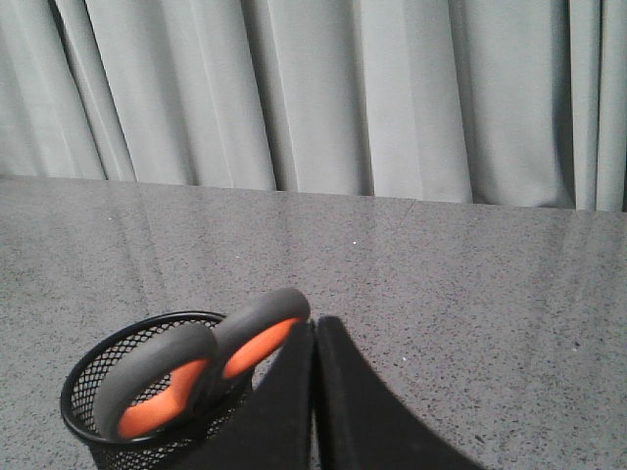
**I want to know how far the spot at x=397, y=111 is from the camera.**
about 0.611 m

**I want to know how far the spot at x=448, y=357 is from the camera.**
about 0.354 m

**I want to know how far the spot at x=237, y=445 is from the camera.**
about 0.066 m

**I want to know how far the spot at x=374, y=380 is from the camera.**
about 0.084 m

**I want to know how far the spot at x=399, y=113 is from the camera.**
about 0.611 m

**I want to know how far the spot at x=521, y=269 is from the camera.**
about 0.455 m

